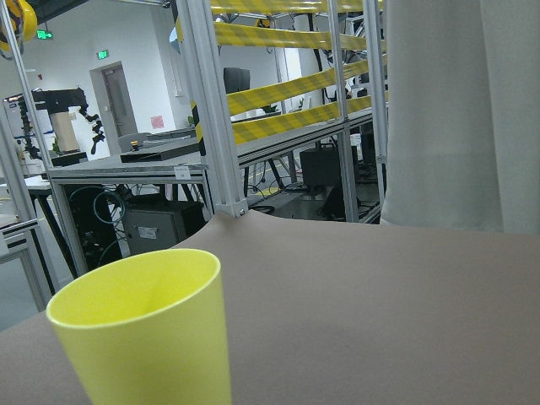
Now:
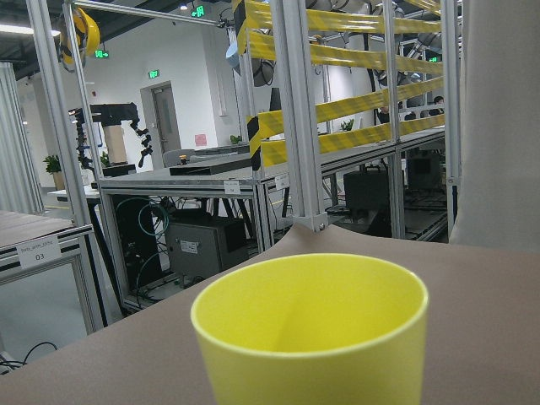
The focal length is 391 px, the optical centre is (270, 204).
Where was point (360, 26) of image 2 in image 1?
[303, 7]
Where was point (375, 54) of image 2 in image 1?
[320, 34]
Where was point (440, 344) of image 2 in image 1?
[304, 307]
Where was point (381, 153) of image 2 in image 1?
[330, 131]
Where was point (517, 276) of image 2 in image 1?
[385, 247]
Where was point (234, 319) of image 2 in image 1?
[104, 299]
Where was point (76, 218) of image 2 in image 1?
[20, 214]
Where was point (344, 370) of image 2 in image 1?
[146, 326]
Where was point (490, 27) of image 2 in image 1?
[406, 15]
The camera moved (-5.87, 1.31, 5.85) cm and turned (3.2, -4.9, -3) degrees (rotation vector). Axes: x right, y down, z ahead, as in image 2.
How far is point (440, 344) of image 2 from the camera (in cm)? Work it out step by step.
In image 1: (304, 307)
Lens distortion: small
With the camera's turn undone = (304, 307) rotated by (-3.2, 4.9, 3) degrees = (333, 335)
Disparity in x = 333 − 440 = -107 px
Pixels from centre = 333 − 270 = 63 px
Depth = (focal length × move right − pixels from centre × move ahead) / disparity = (391 × (-5.87) − 63 × 5.85) / (-107) = (-2295.17 − 368.55) / (-107) = -2663.72 / (-107) = 24.9 cm
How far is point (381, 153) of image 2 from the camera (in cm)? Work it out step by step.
In image 1: (330, 131)
Lens distortion: small
With the camera's turn undone = (330, 131) rotated by (-3.2, 4.9, 3) degrees = (367, 156)
Disparity in x = 367 − 381 = -14 px
Pixels from centre = 367 − 270 = 97 px
Depth = (focal length × move right − pixels from centre × move ahead) / disparity = (391 × (-5.87) − 97 × 5.85) / (-14) = (-2295.17 − 567.45) / (-14) = -2862.62 / (-14) = 204.5 cm
